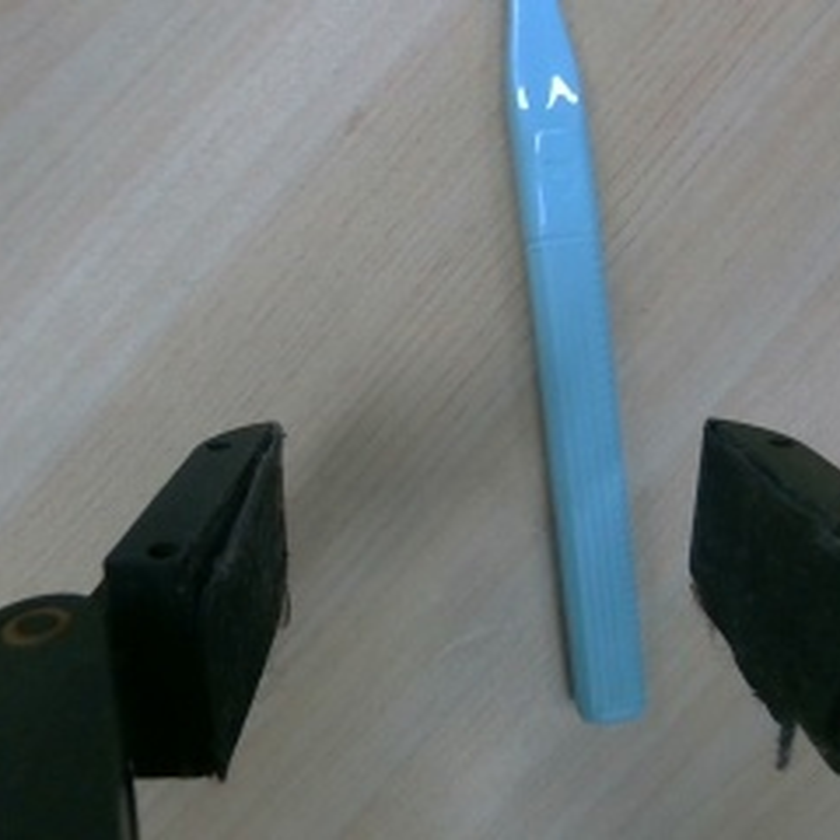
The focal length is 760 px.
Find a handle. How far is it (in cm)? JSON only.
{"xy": [582, 474], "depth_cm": 13.3}
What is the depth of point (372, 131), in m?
0.13
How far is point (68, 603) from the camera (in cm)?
6.8
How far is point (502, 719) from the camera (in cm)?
14.3
